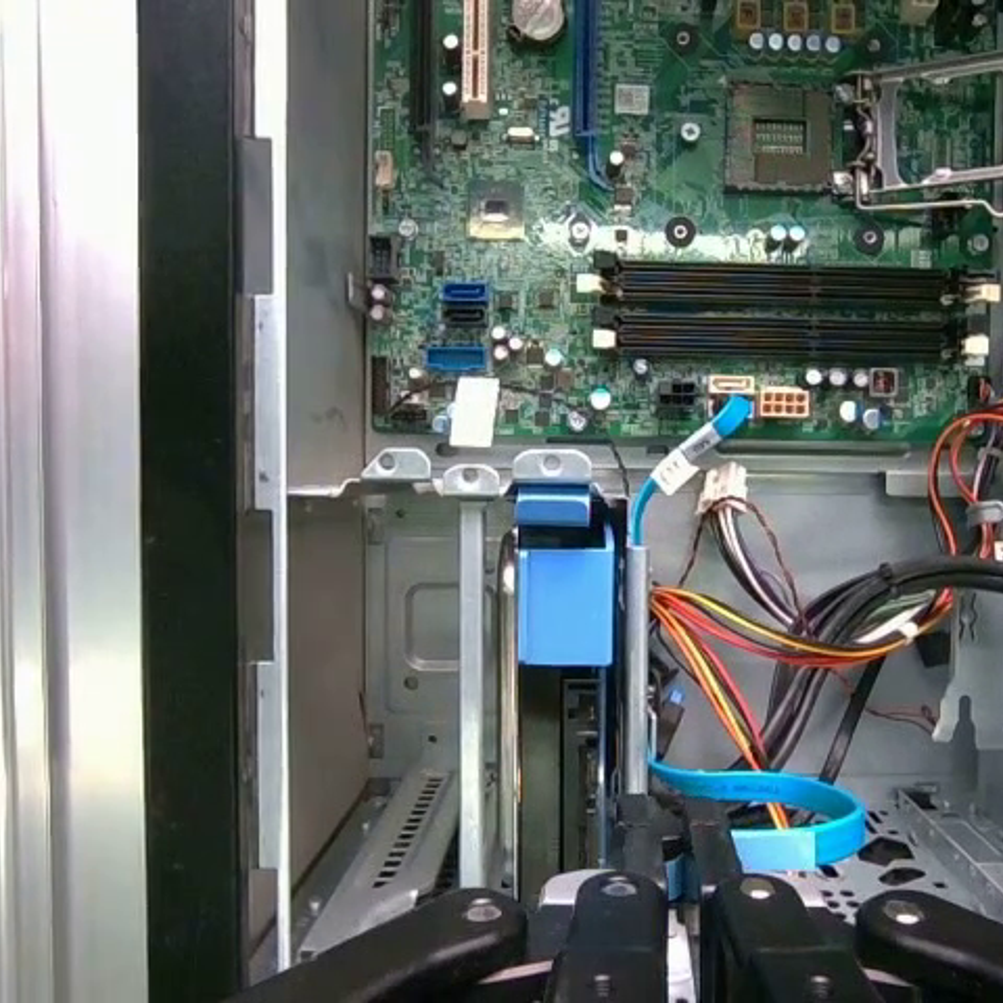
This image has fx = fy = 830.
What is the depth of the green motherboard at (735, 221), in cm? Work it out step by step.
True span ≈ 24.3 cm
Edges: (370, 221), (991, 221)
Span in the image = 991 − 370 = 621 px
Depth = focal length × true span ÷ span in the image = 830 × 24.3 ÷ 621 = 32.5 cm
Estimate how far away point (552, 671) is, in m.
0.19
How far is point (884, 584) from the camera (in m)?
0.29
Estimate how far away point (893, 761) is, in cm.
34.6
